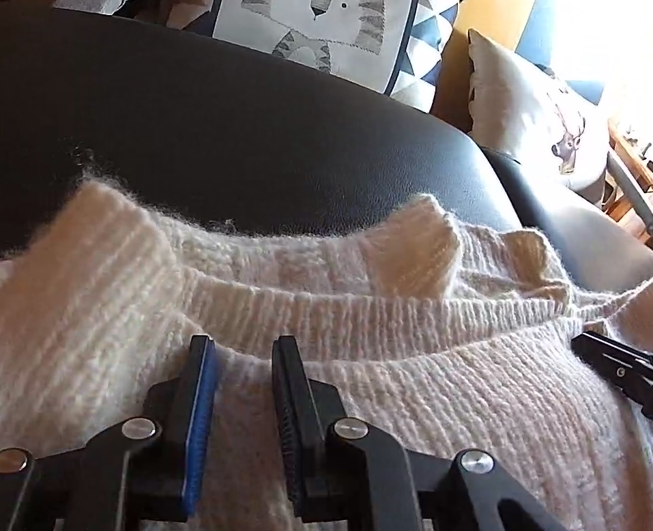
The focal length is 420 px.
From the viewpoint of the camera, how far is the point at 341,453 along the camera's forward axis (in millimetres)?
75

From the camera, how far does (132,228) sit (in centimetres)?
11.5

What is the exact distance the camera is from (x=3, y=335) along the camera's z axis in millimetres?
83

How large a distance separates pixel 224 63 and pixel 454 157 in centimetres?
19.5

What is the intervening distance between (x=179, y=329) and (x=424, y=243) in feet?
0.346

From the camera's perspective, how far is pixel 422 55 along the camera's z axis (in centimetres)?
68.0

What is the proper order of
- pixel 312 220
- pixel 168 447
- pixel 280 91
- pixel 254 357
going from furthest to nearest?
pixel 280 91 → pixel 312 220 → pixel 254 357 → pixel 168 447

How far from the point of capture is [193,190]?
17.9cm

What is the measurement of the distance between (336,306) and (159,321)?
0.059 m

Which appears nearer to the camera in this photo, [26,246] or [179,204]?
[26,246]

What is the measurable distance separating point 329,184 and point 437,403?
0.443ft

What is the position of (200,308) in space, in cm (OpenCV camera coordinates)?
(-3.8, 1.4, 12.5)

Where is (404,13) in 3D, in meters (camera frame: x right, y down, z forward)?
(0.158, -0.430, 0.631)

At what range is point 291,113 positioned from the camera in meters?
0.258

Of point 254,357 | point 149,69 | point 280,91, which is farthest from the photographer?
point 280,91

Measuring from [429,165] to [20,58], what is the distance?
29.0 cm

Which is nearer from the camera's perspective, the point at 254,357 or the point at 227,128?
the point at 254,357

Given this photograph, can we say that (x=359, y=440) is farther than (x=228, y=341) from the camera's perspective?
No

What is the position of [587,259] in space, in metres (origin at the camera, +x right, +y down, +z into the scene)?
(0.224, -0.001, 0.306)

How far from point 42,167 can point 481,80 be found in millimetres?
820

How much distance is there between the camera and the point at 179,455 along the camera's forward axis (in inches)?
2.58

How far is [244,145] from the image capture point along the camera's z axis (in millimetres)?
216

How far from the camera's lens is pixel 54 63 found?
0.196 m
